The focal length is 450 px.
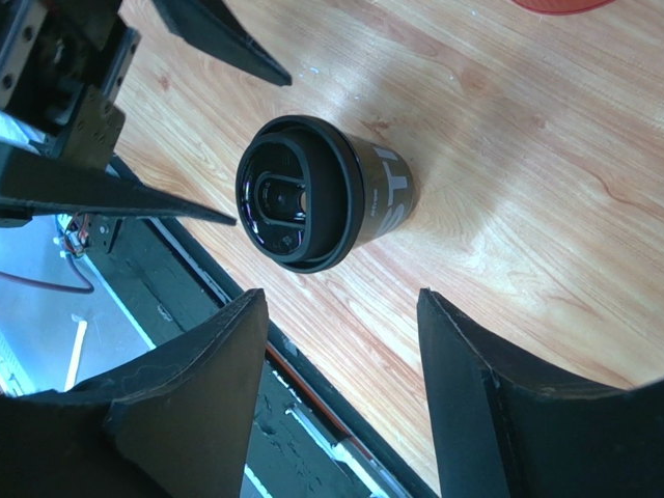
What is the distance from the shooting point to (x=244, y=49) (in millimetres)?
235

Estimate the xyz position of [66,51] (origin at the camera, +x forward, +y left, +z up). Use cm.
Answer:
(20.3, 12.0, 9.0)

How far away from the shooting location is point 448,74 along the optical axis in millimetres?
291

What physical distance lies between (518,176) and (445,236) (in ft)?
0.20

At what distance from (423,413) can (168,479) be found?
0.30m

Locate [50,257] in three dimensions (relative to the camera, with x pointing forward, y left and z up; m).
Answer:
(0.675, 0.421, -0.013)

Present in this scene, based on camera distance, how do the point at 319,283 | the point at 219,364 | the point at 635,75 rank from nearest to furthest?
the point at 219,364 → the point at 635,75 → the point at 319,283

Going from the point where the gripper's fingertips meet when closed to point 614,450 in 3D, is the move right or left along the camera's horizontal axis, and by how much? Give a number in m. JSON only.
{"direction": "right", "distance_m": 0.026}

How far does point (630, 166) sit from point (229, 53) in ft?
0.75

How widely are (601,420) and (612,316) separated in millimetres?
251

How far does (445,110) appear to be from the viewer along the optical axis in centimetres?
29.6

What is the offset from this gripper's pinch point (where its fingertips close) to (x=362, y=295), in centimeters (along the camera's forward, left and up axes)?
(20.8, -2.2, -2.0)

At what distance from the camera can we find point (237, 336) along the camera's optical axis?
108mm

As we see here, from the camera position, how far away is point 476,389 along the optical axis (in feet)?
0.26

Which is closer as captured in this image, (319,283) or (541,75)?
(541,75)

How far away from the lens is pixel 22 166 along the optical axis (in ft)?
0.55

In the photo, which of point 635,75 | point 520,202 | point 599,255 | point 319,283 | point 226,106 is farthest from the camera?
point 226,106

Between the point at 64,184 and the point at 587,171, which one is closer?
the point at 64,184

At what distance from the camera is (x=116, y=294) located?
573 millimetres

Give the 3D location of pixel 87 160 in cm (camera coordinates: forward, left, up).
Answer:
(23.3, 12.7, 4.6)

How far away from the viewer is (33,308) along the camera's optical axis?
736 millimetres

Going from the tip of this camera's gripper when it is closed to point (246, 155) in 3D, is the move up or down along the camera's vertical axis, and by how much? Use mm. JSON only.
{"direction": "up", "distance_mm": 70}

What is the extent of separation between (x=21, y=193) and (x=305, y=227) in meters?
0.12

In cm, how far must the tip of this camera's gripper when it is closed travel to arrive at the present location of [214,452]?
6.9

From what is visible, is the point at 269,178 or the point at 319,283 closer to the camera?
the point at 269,178

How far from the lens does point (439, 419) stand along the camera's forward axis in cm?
11.0

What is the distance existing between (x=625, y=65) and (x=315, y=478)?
396 mm
